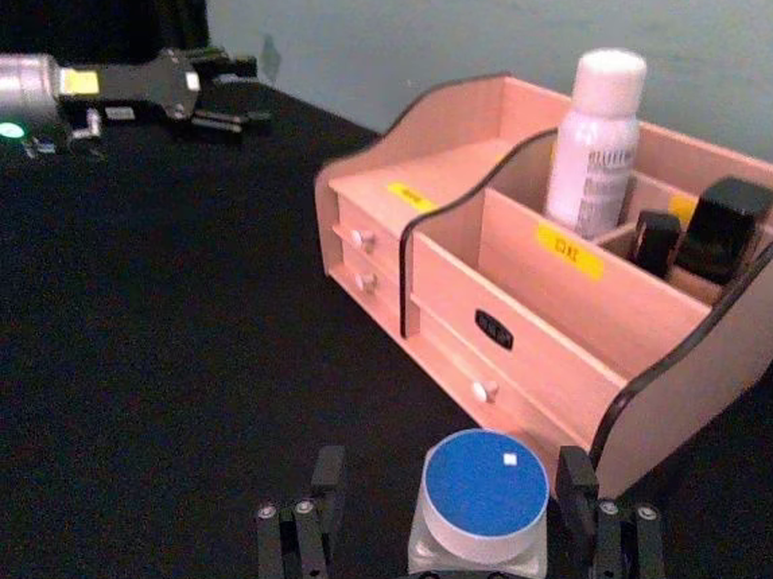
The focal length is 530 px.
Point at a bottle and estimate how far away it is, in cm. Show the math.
Pixel: (597, 139)
Edge pixels: (557, 135), (634, 149)
Size in the image = √((634 − 557)² + (149 − 135)²) = 78 px
Physical size ≈ 4.2 cm
Depth = focal length × physical size ÷ size in the image = 530 × 4.2 ÷ 78 = 28.5 cm
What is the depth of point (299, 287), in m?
0.432
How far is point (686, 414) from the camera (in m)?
0.280
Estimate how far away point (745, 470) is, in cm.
29.8
